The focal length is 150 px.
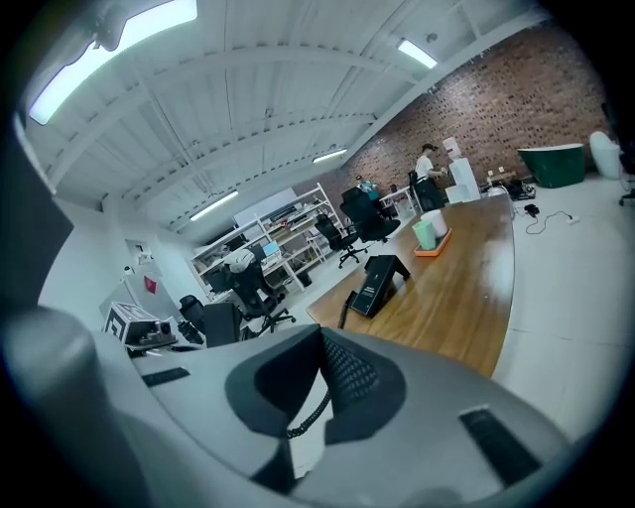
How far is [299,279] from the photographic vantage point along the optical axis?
2970 millimetres

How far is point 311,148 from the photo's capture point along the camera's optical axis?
138.66 inches

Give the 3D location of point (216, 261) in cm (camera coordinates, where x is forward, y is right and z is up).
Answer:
(315.7, -246.6, -21.9)

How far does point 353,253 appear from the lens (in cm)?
292.2

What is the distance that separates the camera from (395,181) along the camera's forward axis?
369.2 cm

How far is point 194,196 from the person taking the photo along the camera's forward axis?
8.443 feet

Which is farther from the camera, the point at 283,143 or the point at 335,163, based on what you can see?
the point at 335,163

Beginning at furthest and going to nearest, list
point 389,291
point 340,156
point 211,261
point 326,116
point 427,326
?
1. point 340,156
2. point 211,261
3. point 326,116
4. point 389,291
5. point 427,326

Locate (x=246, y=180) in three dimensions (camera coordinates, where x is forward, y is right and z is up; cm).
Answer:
(337.0, -187.1, 183.9)

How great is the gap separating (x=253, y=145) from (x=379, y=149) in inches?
130.33

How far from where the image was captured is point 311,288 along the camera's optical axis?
107.18 inches

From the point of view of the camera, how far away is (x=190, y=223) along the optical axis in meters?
3.214

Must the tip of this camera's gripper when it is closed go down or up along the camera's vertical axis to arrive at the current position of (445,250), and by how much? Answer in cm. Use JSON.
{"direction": "up", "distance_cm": 5.9}

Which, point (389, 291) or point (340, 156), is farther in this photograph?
point (340, 156)

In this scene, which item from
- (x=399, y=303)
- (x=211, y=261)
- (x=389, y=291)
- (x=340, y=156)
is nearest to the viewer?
(x=399, y=303)

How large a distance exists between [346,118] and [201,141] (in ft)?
9.434

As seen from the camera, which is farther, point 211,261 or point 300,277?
point 211,261

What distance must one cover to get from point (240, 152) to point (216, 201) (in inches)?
45.60

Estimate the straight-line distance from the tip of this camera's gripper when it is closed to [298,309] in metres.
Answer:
2.304

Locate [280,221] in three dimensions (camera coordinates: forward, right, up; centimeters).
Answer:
(362.1, -99.4, 76.3)

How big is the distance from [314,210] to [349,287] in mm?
3687

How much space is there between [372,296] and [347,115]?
12.770ft

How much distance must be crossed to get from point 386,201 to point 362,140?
2.022 meters

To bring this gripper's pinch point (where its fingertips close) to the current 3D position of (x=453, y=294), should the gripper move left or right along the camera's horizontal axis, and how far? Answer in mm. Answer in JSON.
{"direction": "right", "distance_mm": 312}

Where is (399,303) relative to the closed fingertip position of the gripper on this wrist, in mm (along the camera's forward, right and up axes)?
(249, 215, -81)

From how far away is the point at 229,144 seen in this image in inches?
74.78

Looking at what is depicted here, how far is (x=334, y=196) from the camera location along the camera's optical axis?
510.4 centimetres
